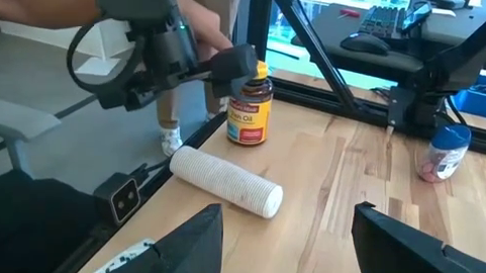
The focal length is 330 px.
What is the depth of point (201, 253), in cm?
7.9
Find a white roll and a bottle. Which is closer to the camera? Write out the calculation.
White roll: at (205, 170), depth ≈ 44.9 cm
Bottle: at (250, 108), depth ≈ 52.7 cm
Comparison: 44.9 < 52.7
Answer: white roll
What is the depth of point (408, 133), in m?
0.662
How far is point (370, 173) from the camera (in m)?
0.545
